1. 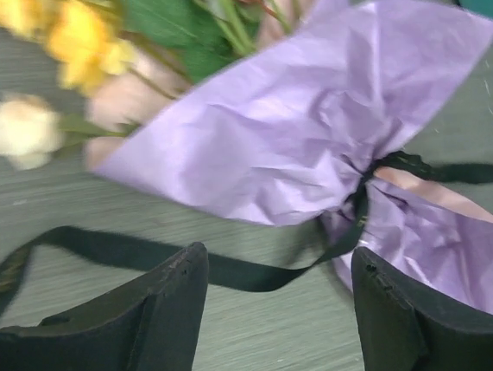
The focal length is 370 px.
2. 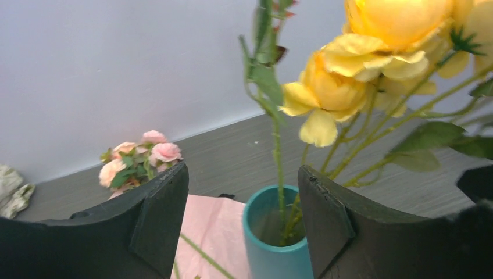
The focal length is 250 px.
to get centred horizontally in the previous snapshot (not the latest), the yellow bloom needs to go right.
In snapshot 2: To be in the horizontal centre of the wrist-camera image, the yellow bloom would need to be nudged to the left.
